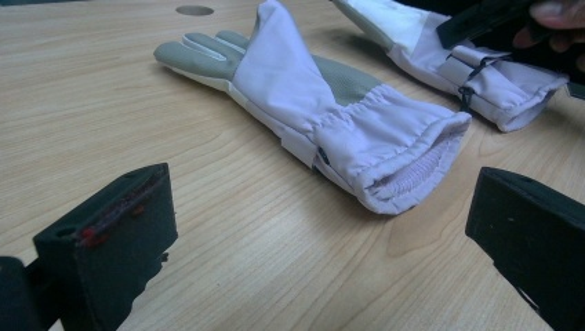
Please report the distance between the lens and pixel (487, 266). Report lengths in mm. Its depth is about 149 millimetres.
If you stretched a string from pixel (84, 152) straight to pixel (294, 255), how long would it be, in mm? Somewhere around 139 millimetres.
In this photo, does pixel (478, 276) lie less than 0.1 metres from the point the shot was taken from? nope
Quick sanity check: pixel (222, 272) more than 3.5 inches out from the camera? yep
